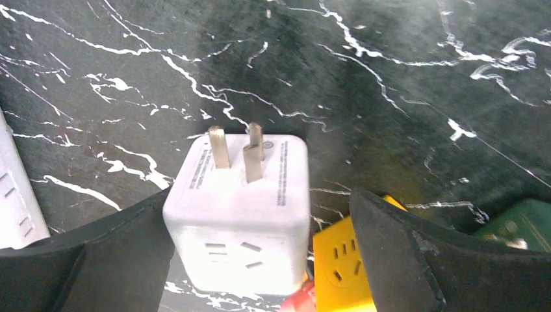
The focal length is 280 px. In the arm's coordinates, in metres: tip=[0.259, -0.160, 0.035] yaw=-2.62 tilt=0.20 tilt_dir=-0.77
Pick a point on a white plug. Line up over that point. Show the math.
White plug: pixel (236, 209)
Going straight down, the gripper lands at: (265, 191)
Offset right in the picture ≈ -0.009 m
Offset up in the picture ≈ 0.025 m, ignoring height (the point only appears below the landing spot because of the viewpoint)
Picture right, in the arm's axes = (cos(yaw), sin(yaw)) = (cos(-2.62), sin(-2.62)) = (-0.867, -0.498)
Picture up, in the arm's axes = (-sin(yaw), cos(yaw)) = (0.498, -0.867)
Move = offset right × picture right + offset up × picture up = -0.009 × (-0.867, -0.498) + 0.025 × (0.498, -0.867) = (0.020, -0.017) m
Target = tip + move = (0.259, -0.160) + (0.020, -0.017) = (0.279, -0.177) m
Length of the move = √(0.020² + (-0.017)²) = 0.026 m
Lined up to begin with (within 0.02 m)? 0.026 ≥ 0.02, so no
